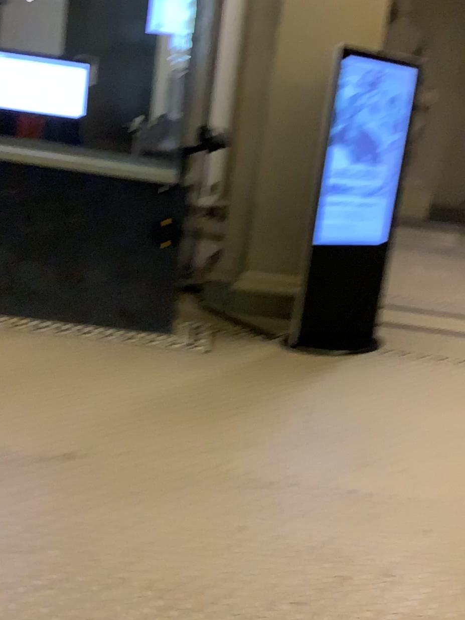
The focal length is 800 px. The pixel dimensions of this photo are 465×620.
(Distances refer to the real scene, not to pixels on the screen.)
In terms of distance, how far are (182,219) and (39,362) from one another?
4.01ft

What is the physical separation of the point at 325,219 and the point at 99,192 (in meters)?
1.34

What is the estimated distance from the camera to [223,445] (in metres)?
3.32

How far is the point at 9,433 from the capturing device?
3167 millimetres

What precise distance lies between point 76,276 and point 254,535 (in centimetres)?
247

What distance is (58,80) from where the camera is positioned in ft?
15.3

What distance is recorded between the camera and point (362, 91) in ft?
14.9

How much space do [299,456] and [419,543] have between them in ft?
2.29

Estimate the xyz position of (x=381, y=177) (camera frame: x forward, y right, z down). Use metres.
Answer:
(4.80, 0.91, -0.81)

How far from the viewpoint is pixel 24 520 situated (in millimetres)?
2591

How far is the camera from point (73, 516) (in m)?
2.65

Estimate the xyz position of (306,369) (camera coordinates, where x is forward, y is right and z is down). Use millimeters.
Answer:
(4367, 405, 326)

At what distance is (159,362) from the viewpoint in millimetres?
4190

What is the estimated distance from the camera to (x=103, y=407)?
3539mm

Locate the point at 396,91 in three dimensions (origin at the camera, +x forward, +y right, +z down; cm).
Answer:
(466, 98, -130)

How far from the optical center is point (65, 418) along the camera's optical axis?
337cm
